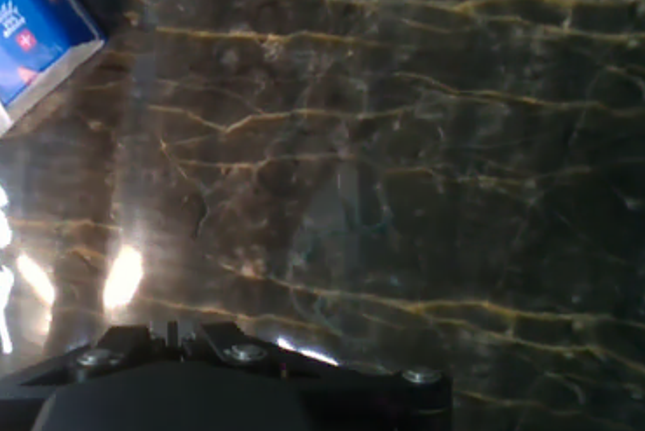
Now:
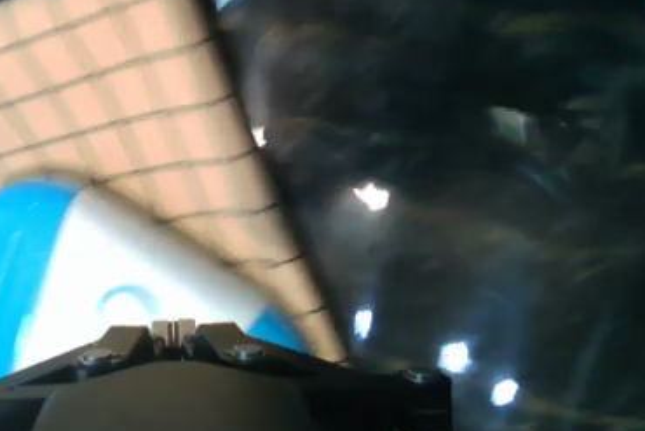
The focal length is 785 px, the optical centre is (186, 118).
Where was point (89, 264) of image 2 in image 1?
out of view
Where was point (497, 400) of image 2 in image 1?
out of view
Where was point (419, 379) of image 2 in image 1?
on the gripper
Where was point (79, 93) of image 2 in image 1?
out of view
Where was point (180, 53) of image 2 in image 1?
out of view
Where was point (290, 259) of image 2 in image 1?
out of view
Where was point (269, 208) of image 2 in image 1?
out of view
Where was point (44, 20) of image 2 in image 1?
out of view
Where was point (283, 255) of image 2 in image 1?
out of view
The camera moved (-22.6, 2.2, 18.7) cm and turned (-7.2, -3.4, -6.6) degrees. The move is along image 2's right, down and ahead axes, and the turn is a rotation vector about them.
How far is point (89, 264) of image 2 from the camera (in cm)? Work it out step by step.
Same point in image 1: out of view, so can't triangulate
Depth ≈ 32.6 cm
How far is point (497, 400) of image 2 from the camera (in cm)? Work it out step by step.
Same point in image 1: out of view, so can't triangulate
Depth ≈ 31.2 cm
